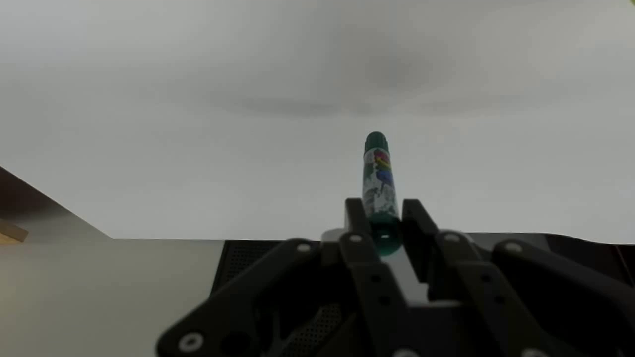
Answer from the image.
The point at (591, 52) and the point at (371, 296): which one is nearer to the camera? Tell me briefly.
The point at (371, 296) sits closer.
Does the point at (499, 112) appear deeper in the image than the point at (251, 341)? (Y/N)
Y.
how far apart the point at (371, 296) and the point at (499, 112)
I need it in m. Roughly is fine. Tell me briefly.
It comes to 0.25 m.
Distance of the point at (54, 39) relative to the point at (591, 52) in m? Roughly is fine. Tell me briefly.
Around 0.38 m.
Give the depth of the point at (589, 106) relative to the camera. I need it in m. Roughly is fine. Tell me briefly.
It's roughly 0.27 m from the lens.
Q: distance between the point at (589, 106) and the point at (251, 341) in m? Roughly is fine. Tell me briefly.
Best guess: 0.31 m.
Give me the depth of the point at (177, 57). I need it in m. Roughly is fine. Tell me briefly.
0.28 m, roughly.
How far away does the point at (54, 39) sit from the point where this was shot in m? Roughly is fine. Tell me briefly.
Estimated at 0.28 m.
